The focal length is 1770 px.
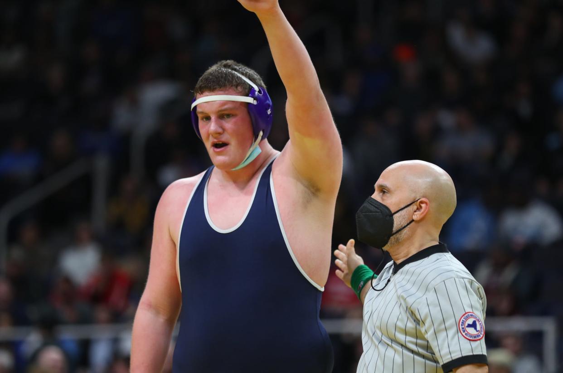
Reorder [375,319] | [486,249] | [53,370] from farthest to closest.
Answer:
[486,249] > [53,370] > [375,319]

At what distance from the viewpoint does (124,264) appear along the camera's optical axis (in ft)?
66.7

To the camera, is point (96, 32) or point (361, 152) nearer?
point (361, 152)

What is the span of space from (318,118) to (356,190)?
45.8 feet

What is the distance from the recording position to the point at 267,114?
681 centimetres

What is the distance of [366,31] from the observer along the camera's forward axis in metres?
25.0

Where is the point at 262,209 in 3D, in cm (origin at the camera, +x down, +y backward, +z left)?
(8, -657, 7)

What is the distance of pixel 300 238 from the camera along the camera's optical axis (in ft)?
21.3

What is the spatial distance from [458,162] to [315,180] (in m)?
13.7

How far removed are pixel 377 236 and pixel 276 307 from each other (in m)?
0.45

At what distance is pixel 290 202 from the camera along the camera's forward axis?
656 centimetres

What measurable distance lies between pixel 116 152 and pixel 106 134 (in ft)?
1.45

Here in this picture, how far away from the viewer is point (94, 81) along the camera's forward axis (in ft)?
87.2

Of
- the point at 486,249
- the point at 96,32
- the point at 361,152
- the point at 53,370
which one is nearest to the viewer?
the point at 53,370

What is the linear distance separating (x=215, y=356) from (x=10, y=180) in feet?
58.3

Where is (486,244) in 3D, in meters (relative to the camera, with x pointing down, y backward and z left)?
(0.61, -18.66, -2.16)

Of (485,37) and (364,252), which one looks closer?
(364,252)

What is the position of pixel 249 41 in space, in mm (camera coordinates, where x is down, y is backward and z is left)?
(-2145, -26187, 466)

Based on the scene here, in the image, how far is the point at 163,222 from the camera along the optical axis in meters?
7.07

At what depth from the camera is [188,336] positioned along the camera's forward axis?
6.64m

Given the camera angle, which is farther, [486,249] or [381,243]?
[486,249]

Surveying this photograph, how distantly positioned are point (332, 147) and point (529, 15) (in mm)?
17582

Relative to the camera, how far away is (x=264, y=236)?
645 centimetres
